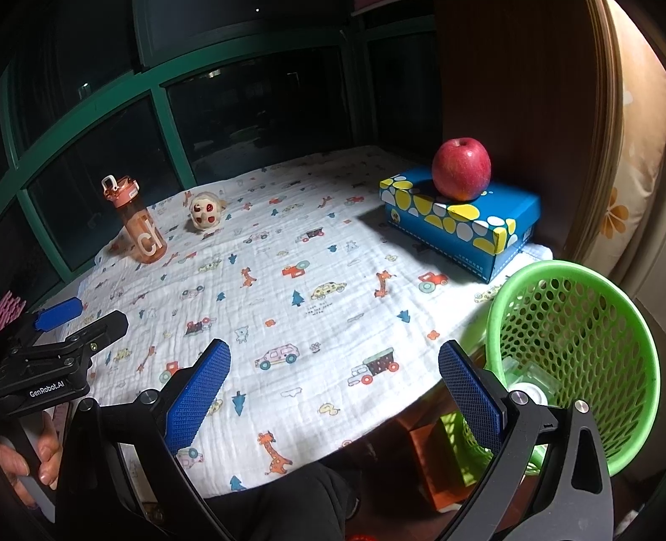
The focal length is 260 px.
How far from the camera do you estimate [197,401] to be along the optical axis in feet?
0.236

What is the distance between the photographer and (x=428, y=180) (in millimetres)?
382

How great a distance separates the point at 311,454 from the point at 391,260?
28.6 cm

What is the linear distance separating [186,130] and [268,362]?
0.703 m

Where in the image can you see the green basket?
(583, 354)

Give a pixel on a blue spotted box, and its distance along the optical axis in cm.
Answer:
(463, 225), 29.3 cm

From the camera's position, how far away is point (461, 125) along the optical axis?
382 mm

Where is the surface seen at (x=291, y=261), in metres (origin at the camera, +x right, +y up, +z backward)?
(-0.069, 0.015, -0.428)

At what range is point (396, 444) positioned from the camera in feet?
1.473

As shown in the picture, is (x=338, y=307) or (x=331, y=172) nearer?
(x=338, y=307)

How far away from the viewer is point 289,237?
486mm

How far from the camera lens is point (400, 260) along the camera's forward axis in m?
0.380

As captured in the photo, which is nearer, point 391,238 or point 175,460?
point 175,460

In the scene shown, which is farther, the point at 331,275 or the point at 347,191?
the point at 347,191

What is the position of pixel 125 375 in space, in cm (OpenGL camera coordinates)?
(-32.7, -16.6, -28.6)

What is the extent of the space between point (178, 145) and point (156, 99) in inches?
6.61

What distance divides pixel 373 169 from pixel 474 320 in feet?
1.771

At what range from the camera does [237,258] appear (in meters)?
0.463

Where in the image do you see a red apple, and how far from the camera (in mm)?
(461, 169), 277 mm

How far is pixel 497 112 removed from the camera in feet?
0.973
